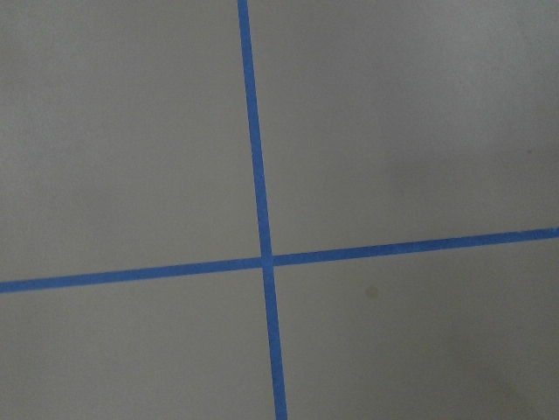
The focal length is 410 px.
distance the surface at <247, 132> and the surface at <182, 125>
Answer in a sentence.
I'd say 6.3cm.
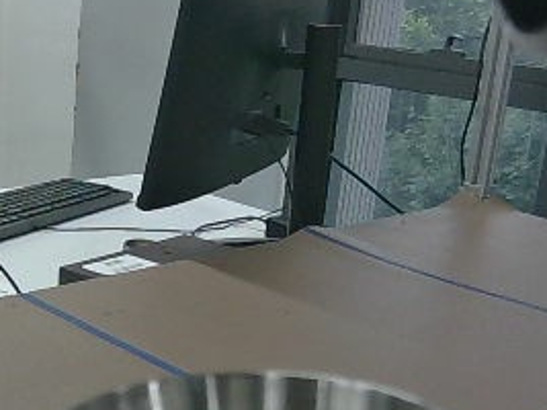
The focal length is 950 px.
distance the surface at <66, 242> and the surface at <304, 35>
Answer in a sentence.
I'd say 43.7cm.
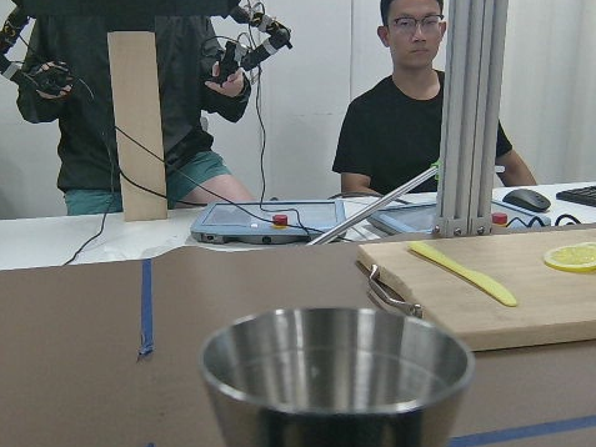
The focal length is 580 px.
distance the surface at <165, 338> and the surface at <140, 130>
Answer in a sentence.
I'd say 83.4cm.
